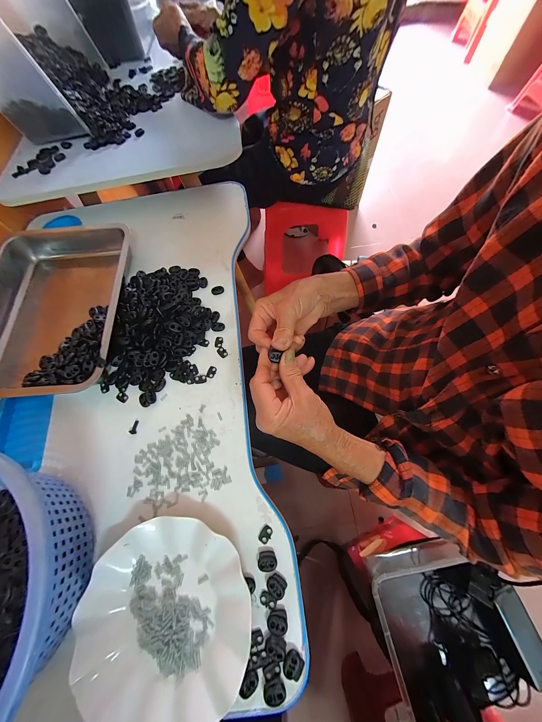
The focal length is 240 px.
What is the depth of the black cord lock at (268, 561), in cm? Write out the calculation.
Endpoints: (267, 549), (267, 572)
True size: about 2.7 cm
Size in the image = 572 - 549 = 23 px
Distance = focal length * true size / size in the image = 240 * 2.7 / 23 = 28.2 cm
